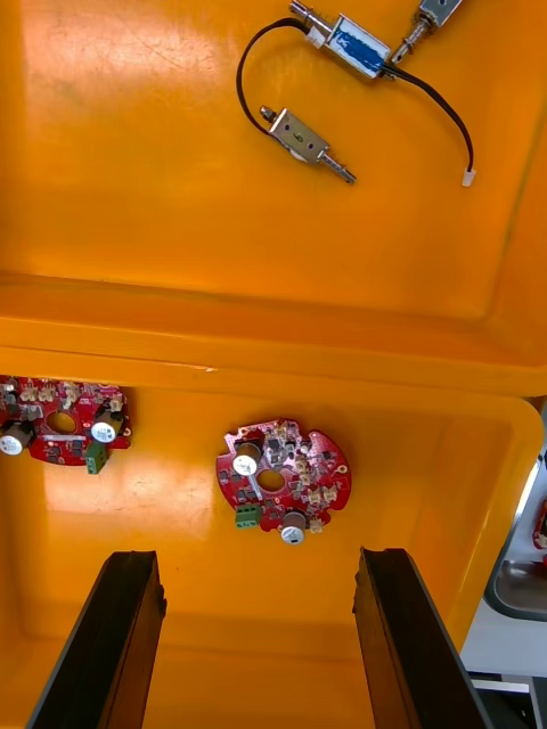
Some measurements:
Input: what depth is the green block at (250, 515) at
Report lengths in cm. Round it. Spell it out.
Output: thirty-one centimetres
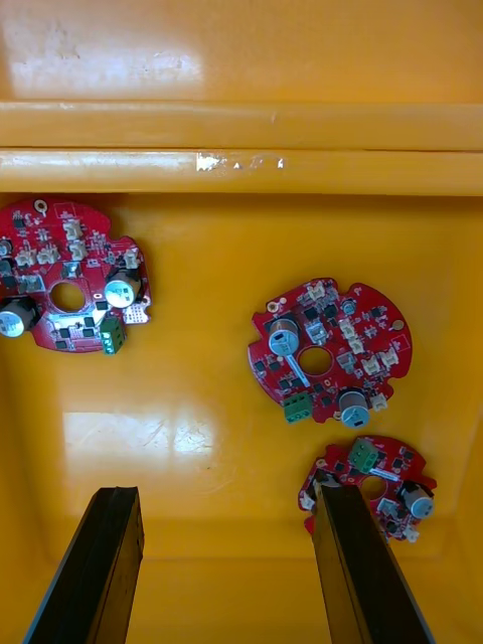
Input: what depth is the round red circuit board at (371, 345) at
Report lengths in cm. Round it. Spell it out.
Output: twenty-two centimetres
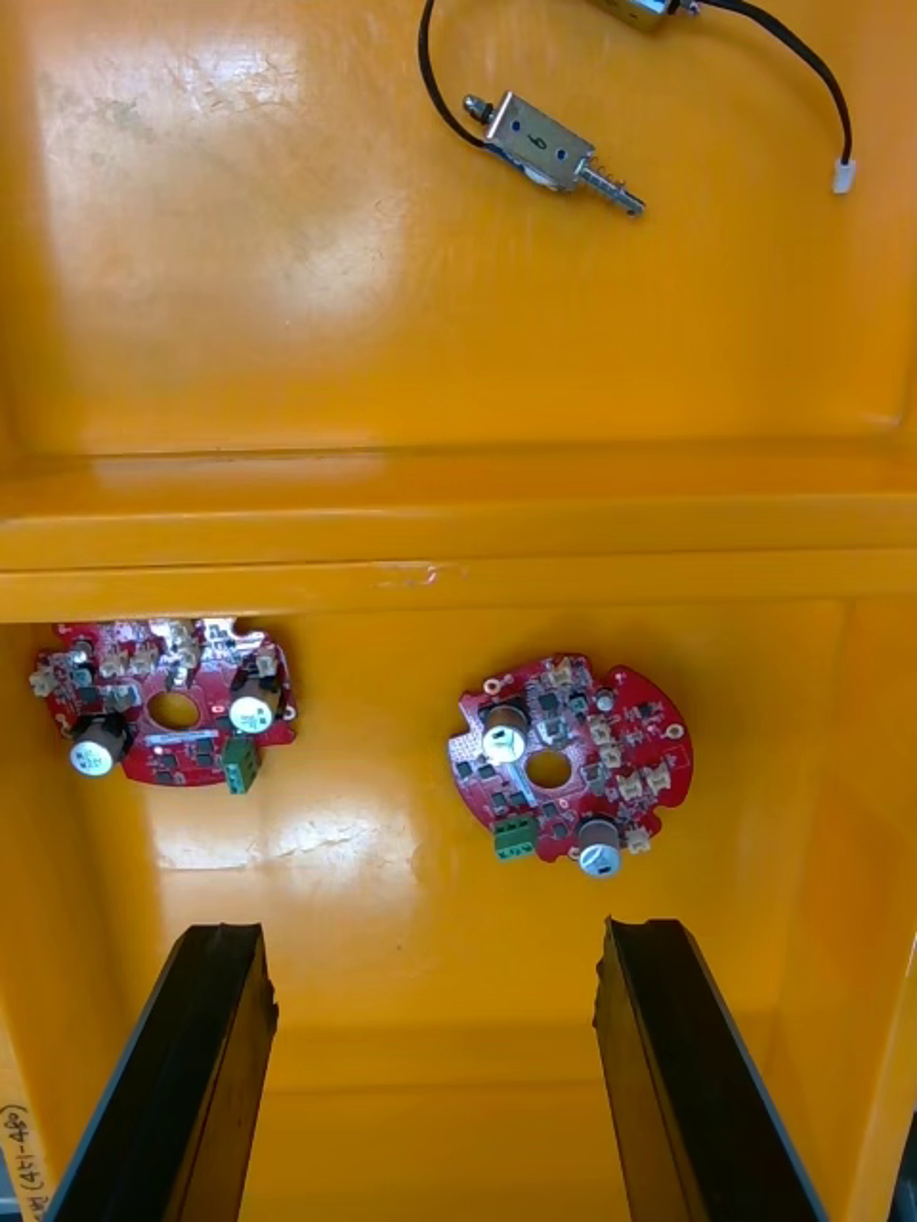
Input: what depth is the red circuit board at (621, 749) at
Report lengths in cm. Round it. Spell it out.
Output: twenty-eight centimetres
